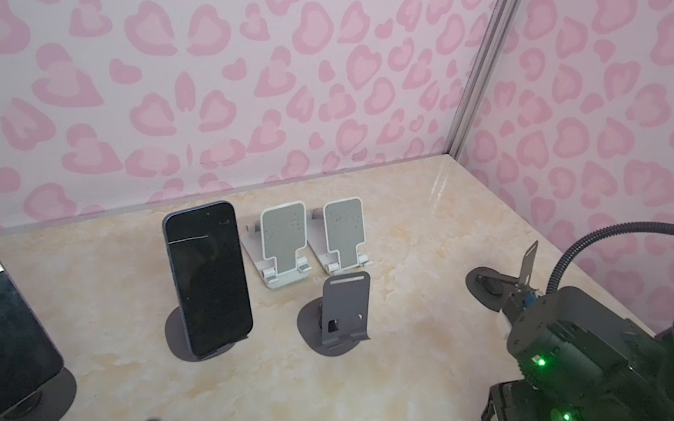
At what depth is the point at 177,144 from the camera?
623 millimetres

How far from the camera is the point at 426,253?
0.648 meters

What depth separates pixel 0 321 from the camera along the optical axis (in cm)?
34.1

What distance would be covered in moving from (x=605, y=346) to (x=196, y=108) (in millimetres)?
571

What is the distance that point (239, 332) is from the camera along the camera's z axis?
0.442 m

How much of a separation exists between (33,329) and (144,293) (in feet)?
0.494

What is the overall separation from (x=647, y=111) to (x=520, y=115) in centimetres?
22.6

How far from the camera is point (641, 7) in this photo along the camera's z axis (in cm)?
60.2

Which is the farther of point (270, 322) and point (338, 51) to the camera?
point (338, 51)

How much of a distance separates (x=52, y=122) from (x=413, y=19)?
571mm

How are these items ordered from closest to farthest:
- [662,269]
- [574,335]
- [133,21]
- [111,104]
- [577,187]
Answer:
[574,335] → [133,21] → [111,104] → [662,269] → [577,187]

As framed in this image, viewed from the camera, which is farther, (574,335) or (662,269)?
(662,269)

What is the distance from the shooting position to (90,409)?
1.300ft

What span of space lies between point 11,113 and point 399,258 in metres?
0.541

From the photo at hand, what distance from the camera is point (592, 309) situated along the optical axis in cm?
28.4

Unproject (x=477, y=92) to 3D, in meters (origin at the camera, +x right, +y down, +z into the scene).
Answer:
(0.311, -0.243, 0.863)

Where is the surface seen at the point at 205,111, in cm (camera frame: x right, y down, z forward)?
(-19.8, -14.0, 61.6)

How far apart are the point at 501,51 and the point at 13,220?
889 millimetres

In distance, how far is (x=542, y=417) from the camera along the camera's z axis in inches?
13.94

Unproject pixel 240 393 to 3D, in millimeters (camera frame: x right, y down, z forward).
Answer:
(-104, 185, 431)

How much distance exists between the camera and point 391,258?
2.058 feet

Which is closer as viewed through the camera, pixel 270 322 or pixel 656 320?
pixel 270 322

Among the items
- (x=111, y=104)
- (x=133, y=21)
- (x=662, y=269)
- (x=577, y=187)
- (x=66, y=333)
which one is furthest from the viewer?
(x=577, y=187)
